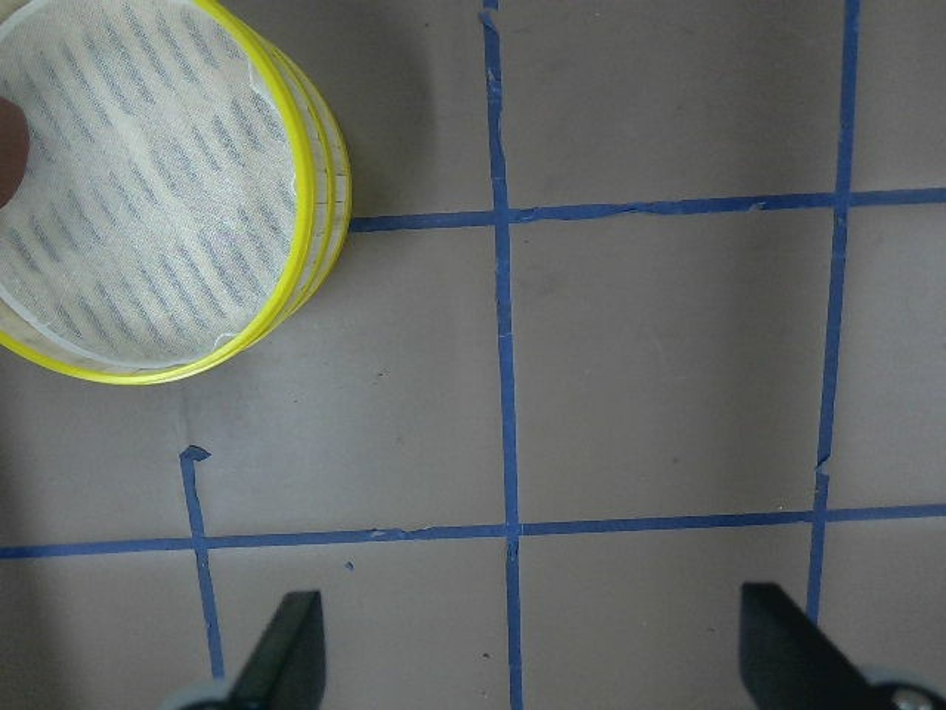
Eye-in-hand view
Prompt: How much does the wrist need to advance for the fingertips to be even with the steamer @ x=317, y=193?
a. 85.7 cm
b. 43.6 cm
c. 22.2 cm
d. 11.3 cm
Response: c.

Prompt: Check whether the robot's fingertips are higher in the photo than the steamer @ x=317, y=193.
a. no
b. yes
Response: a.

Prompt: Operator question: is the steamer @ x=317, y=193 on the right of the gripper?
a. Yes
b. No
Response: b.

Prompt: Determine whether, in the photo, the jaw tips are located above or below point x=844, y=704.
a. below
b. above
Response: b.

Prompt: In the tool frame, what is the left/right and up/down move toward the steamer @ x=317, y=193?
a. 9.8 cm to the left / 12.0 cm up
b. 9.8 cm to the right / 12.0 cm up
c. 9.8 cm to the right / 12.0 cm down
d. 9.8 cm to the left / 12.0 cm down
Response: a.

